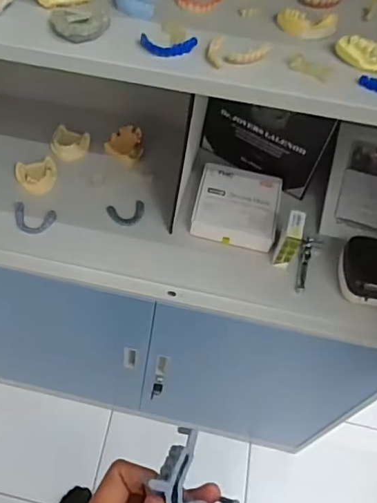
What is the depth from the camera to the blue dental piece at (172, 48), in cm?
50.6
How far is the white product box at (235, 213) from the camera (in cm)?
88.4
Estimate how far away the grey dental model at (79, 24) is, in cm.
51.5
